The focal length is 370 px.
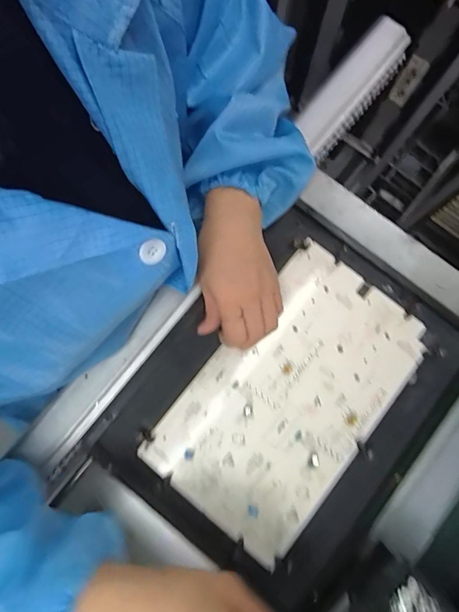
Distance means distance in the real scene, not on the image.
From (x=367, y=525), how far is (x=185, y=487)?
0.18 m

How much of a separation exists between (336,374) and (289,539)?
16.7 centimetres

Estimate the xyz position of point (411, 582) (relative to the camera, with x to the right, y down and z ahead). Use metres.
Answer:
(0.162, 0.245, 0.328)

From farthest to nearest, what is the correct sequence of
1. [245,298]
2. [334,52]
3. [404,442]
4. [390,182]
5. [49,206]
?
[390,182] > [334,52] > [404,442] > [245,298] > [49,206]

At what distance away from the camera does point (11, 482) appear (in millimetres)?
318

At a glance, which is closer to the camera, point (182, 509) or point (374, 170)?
point (182, 509)

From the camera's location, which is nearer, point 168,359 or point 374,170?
point 168,359

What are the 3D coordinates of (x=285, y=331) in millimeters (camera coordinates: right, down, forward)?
(60, 27, 396)

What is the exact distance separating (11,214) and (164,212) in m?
0.10

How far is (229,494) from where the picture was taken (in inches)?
14.48

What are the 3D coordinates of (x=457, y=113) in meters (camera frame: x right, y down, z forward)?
(0.639, -0.540, 1.035)

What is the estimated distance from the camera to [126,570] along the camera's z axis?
259 mm

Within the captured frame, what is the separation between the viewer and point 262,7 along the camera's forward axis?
321 millimetres

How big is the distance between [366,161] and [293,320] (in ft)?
2.65

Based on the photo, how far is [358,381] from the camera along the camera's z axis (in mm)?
387

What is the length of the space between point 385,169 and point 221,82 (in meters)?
0.84

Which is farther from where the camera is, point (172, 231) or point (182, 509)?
point (182, 509)

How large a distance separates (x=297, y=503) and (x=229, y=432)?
0.10 meters

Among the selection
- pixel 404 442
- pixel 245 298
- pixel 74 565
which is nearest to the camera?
pixel 74 565

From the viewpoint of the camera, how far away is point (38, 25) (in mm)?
179

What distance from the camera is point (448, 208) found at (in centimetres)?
90.0

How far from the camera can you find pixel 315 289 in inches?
15.93

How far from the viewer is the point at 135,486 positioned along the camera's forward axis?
0.36 m
